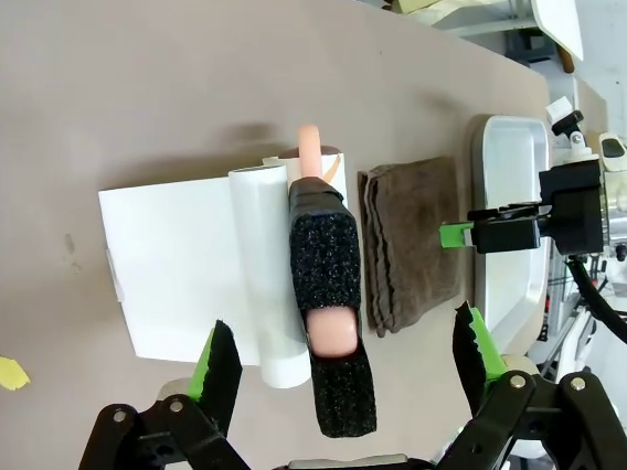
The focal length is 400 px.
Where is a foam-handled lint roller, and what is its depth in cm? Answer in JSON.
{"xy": [325, 257], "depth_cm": 11.4}
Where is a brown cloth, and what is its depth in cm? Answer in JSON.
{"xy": [406, 200], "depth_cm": 38.4}
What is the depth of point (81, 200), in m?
0.19
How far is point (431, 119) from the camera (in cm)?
42.1
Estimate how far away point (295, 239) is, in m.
0.11
